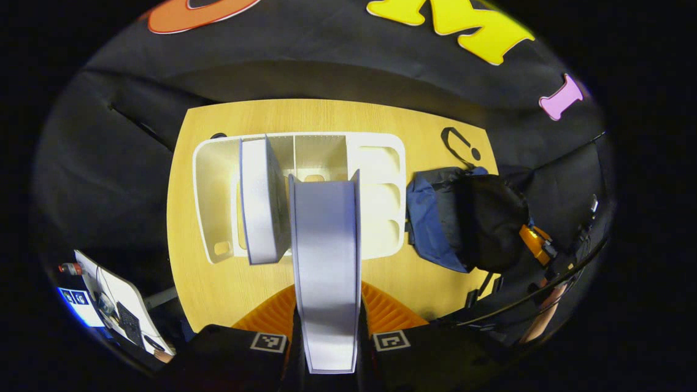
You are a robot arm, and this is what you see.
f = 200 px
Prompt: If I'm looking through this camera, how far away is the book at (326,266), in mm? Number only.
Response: 98

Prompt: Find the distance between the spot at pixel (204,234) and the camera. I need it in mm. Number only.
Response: 265

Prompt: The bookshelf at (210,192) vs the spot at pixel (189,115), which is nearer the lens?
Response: bookshelf at (210,192)

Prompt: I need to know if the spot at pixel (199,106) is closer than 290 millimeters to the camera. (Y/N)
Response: N.

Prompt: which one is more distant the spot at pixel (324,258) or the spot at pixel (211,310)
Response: spot at pixel (211,310)

